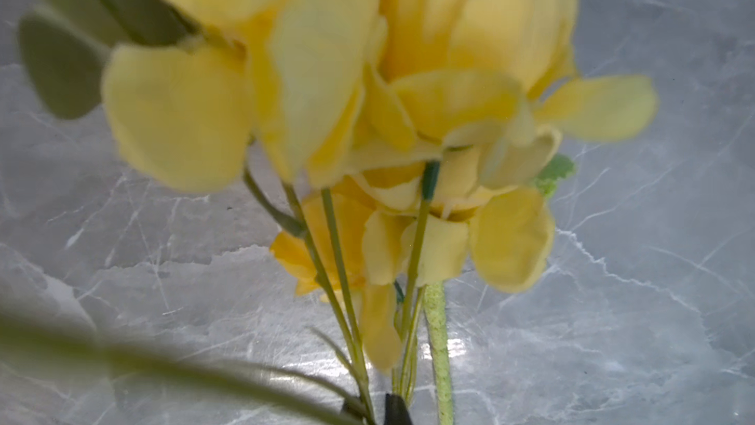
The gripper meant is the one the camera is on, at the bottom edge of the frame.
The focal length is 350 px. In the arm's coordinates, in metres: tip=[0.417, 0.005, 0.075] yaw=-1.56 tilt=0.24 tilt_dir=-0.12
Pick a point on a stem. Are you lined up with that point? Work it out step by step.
Stem: pixel (434, 304)
Where the gripper would land: (372, 303)
Offset right in the picture ≈ 0.027 m
Offset up in the picture ≈ 0.001 m
Picture right, in the arm's axes = (cos(yaw), sin(yaw)) = (cos(-1.56), sin(-1.56)) = (0.011, -1.000)
Picture up, in the arm's axes = (-sin(yaw), cos(yaw)) = (1.000, 0.011)
Move = offset right × picture right + offset up × picture up = 0.027 × (0.011, -1.000) + 0.001 × (1.000, 0.011) = (0.001, -0.027) m
Goal = tip + move = (0.417, 0.005) + (0.001, -0.027) = (0.418, -0.022) m
Distance to move = √(0.001² + (-0.027)²) = 0.027 m
Lined up (within 0.02 m)? 0.027 ≥ 0.02, so no
